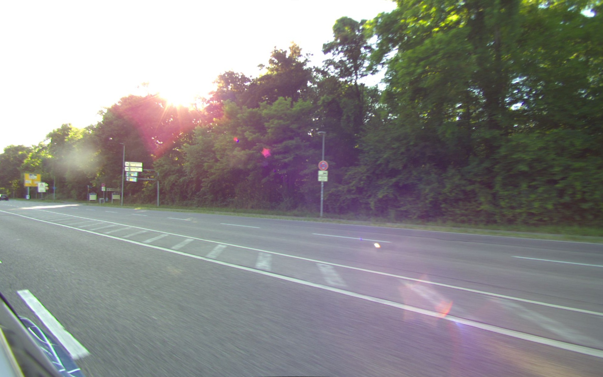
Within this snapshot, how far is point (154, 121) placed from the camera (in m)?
41.8

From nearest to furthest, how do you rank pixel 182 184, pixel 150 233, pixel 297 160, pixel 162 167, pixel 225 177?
pixel 150 233
pixel 297 160
pixel 225 177
pixel 182 184
pixel 162 167

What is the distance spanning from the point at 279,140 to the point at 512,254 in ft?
55.7

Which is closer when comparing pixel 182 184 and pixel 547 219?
pixel 547 219

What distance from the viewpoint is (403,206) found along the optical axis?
17.6 m

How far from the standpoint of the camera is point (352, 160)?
22.1 meters

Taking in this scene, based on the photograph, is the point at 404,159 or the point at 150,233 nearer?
the point at 150,233

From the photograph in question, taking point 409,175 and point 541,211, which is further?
point 409,175

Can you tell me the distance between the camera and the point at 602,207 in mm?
11995

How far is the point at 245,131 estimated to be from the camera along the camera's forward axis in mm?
23096

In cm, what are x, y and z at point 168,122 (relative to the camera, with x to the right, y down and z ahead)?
(-1793, -877, 4371)

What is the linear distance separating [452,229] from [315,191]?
11.5m

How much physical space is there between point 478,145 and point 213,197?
2369 cm

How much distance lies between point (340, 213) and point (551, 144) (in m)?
11.2

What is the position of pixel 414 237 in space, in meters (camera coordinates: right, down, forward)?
(3.81, 1.57, 10.12)

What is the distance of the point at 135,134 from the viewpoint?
140 ft

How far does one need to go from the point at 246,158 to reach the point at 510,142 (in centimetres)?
1549

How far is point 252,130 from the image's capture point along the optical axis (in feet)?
76.4

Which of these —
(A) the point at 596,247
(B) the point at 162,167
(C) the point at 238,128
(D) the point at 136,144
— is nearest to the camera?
(A) the point at 596,247

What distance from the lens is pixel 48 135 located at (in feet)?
240

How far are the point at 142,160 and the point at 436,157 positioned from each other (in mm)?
37211

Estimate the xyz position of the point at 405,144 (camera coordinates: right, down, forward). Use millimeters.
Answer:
(6193, -2357, 17817)

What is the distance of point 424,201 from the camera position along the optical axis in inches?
669
